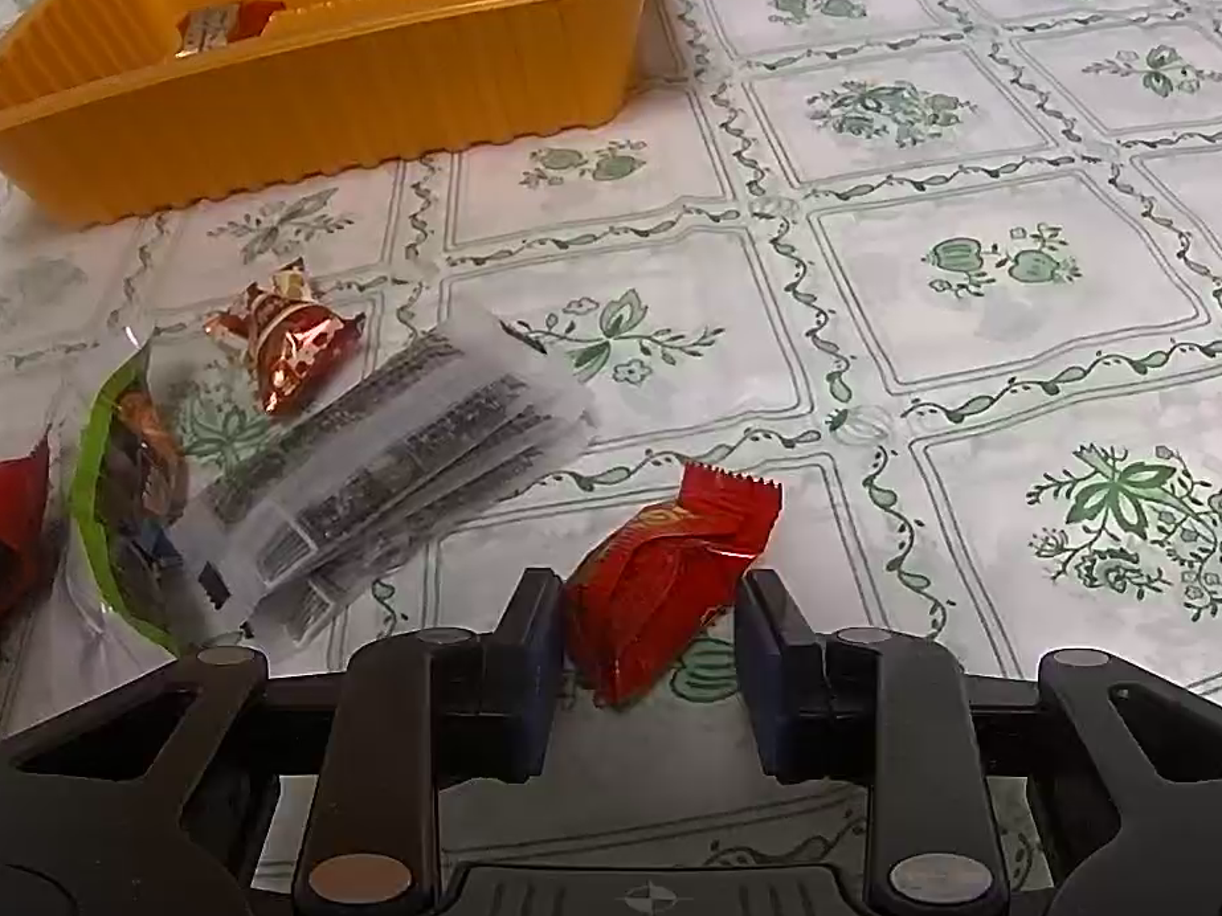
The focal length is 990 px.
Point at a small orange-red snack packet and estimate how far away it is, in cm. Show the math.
Location: (640, 596)
Endpoints: (577, 664), (755, 479)
Span in pixels = √((755 − 577)² + (664 − 479)²) = 257 px
Real span ≈ 4.0 cm
Distance = focal length × real span ÷ span in pixels = 990 × 4.0 ÷ 257 = 15.4 cm
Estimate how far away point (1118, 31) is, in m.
0.335
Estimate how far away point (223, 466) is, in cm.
22.4
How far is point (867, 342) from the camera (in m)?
0.228
